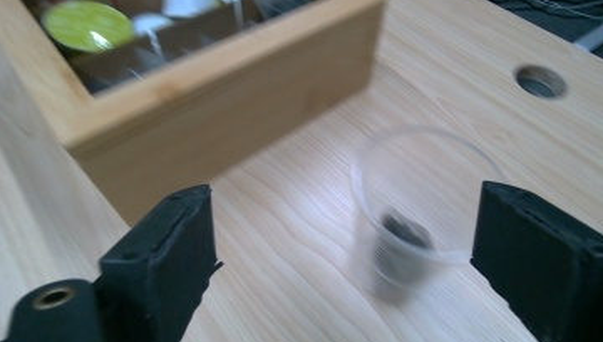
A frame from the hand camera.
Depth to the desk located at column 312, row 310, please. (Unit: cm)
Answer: ~21.7 cm.
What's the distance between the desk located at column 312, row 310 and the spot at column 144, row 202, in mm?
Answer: ~127 mm.
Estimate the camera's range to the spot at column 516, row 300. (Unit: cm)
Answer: ~8.0 cm.
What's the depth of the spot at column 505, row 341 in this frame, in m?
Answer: ~0.207 m.
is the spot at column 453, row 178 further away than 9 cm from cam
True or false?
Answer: True.
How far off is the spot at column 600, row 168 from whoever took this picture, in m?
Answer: ~0.283 m.
